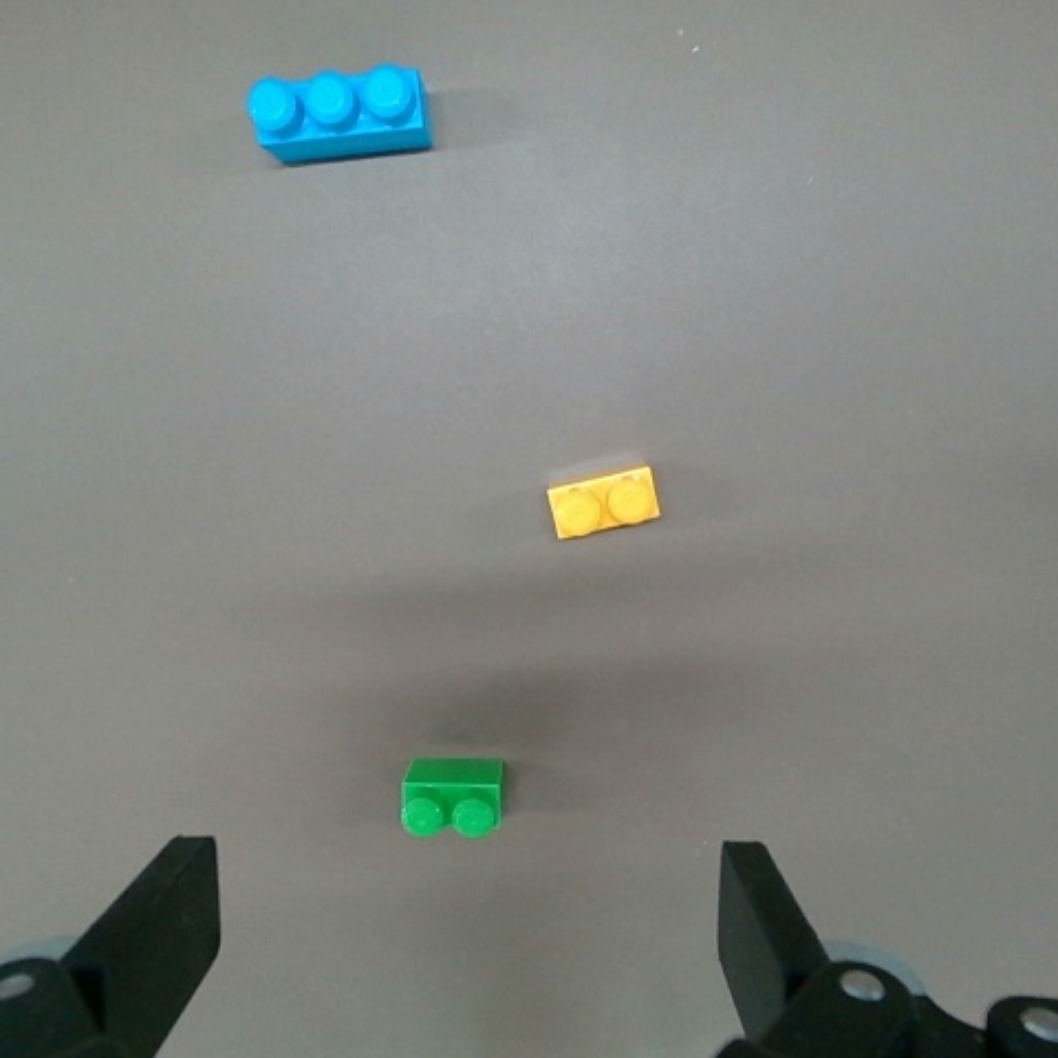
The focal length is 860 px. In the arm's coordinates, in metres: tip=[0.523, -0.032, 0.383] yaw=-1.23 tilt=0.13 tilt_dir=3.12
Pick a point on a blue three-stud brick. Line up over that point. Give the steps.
Blue three-stud brick: pixel (331, 115)
Spot straight below the gripper: (538, 511)
Gap right in the picture ~ -0.107 m
Gap up in the picture ~ 0.227 m
Picture right, in the arm's axes = (cos(yaw), sin(yaw)) = (cos(-1.23), sin(-1.23)) = (0.334, -0.942)
Picture up, in the arm's axes = (-sin(yaw), cos(yaw)) = (0.942, 0.334)
Move = gap right * picture right + gap up * picture up = -0.107 * (0.334, -0.942) + 0.227 * (0.942, 0.334) = (0.178, 0.177) m
Target = tip + move = (0.523, -0.032) + (0.178, 0.177) = (0.701, 0.145) m
Length of the move = sqrt(0.178**2 + 0.177**2) = 0.251 m
Already lined up (within 0.02 m)? 0.251 >= 0.02, so no
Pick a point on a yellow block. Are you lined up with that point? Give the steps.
Yellow block: pixel (611, 501)
Spot straight below the gripper: (538, 511)
Gap right in the picture ~ 0.044 m
Gap up in the picture ~ 0.014 m
Picture right, in the arm's axes = (cos(yaw), sin(yaw)) = (cos(-1.23), sin(-1.23)) = (0.334, -0.942)
Picture up, in the arm's axes = (-sin(yaw), cos(yaw)) = (0.942, 0.334)
Move = gap right * picture right + gap up * picture up = 0.044 * (0.334, -0.942) + 0.014 * (0.942, 0.334) = (0.028, -0.037) m
Target = tip + move = (0.523, -0.032) + (0.028, -0.037) = (0.551, -0.069) m
Length of the move = sqrt(0.028**2 + (-0.037)**2) = 0.046 m
Lined up (within 0.02 m)? 0.046 >= 0.02, so no
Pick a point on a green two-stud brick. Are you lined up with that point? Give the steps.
Green two-stud brick: pixel (448, 792)
Spot straight below the gripper: (538, 511)
Gap right in the picture ~ -0.058 m
Gap up in the picture ~ -0.172 m
Picture right, in the arm's axes = (cos(yaw), sin(yaw)) = (cos(-1.23), sin(-1.23)) = (0.334, -0.942)
Picture up, in the arm's axes = (-sin(yaw), cos(yaw)) = (0.942, 0.334)
Move = gap right * picture right + gap up * picture up = -0.058 * (0.334, -0.942) + (-0.172) * (0.942, 0.334) = (-0.181, -0.003) m
Target = tip + move = (0.523, -0.032) + (-0.181, -0.003) = (0.342, -0.035) m
Length of the move = sqrt((-0.181)**2 + (-0.003)**2) = 0.181 m
Lined up (within 0.02 m)? 0.181 >= 0.02, so no
